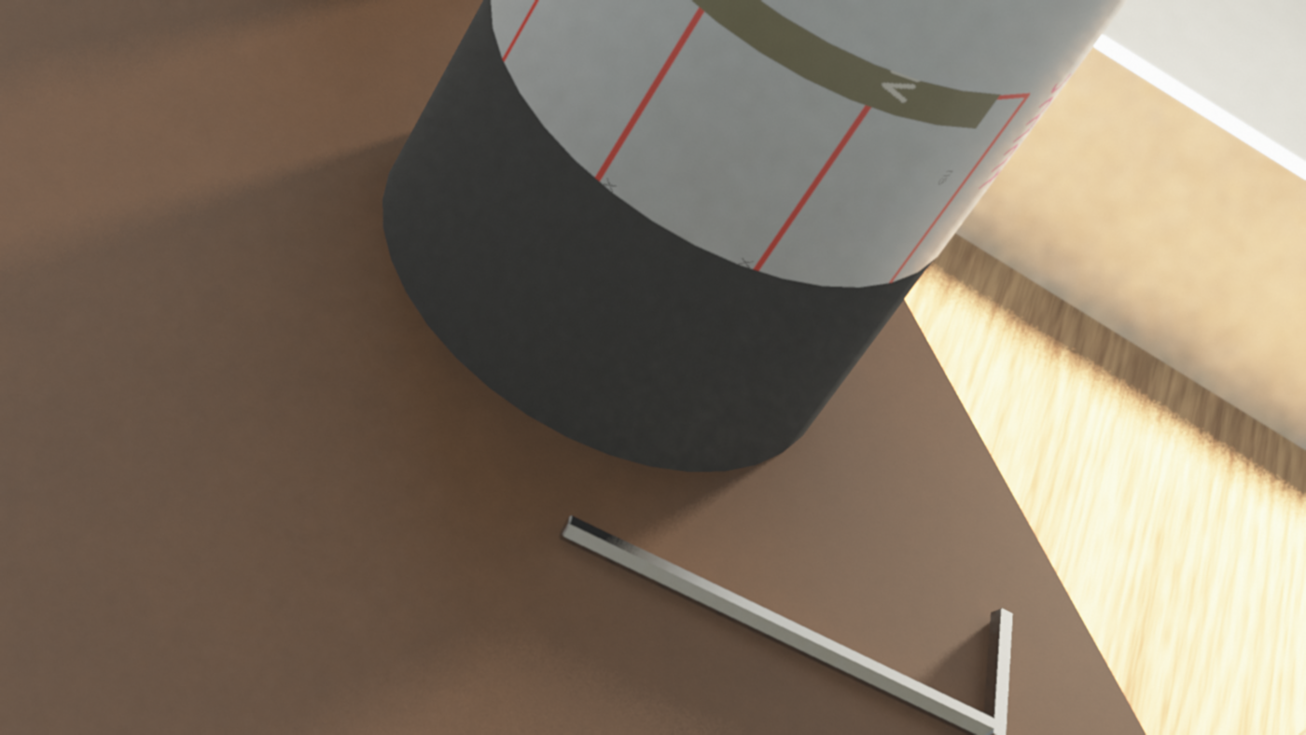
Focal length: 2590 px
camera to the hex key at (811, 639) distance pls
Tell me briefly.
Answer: 36.1 cm, roughly.
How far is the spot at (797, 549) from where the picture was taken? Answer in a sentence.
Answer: Its depth is about 37.8 cm.
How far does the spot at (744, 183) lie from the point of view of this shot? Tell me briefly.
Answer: Maybe 34.0 cm.
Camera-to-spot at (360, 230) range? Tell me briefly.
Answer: Maybe 38.2 cm.
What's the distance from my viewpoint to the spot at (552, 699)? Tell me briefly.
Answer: About 33.4 cm.
